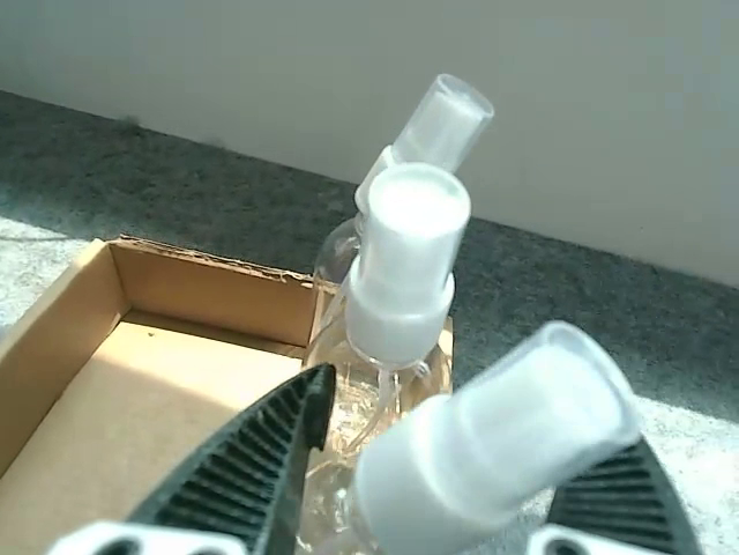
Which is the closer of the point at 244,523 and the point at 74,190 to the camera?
the point at 244,523

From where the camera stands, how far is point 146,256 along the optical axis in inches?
8.77

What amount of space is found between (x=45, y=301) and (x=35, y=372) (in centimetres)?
2.6

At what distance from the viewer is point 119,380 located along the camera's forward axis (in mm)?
216

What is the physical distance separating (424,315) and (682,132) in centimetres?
25.3

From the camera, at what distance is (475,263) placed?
314 mm

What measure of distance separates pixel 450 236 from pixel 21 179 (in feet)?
1.02

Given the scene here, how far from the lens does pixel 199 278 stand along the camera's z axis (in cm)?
22.6

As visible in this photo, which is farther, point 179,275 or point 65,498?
point 179,275

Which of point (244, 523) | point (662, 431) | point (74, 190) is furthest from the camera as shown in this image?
point (74, 190)

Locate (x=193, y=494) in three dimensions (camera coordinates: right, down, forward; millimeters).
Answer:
(-28, 32, 78)

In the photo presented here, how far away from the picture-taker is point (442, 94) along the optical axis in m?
0.13

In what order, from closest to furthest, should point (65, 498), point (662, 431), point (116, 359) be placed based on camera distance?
point (65, 498)
point (116, 359)
point (662, 431)

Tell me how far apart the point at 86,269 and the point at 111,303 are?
2.5 cm

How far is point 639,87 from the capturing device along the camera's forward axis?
27.6 cm

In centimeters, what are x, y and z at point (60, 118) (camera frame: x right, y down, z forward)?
(-22.0, -10.9, 35.7)

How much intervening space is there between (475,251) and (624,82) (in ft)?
0.40

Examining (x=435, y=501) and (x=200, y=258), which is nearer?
(x=435, y=501)

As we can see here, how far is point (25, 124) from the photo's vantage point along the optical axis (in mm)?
345

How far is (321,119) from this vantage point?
33.1cm

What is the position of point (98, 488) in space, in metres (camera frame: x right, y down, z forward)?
(-0.101, 0.075, 0.185)

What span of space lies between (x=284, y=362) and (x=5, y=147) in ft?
0.79

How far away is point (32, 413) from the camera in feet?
0.63
